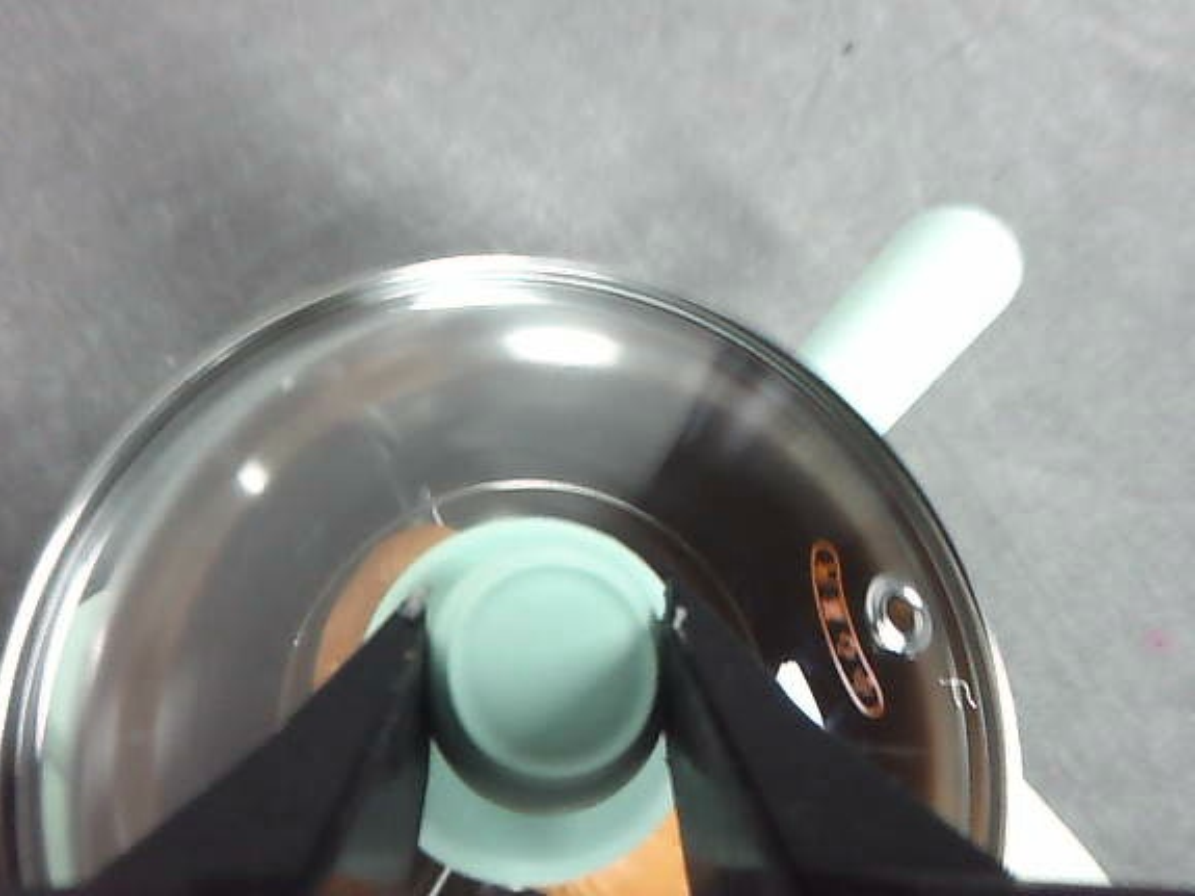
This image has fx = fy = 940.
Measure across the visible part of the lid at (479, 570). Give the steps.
True size ~ 14.7 cm
Edges: (37, 569), (962, 573)
Apparent size = sqrt((962 - 37)**2 + (573 - 569)**2) = 925 px
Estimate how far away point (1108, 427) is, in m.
0.35
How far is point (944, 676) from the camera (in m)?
0.16
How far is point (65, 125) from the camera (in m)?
0.35
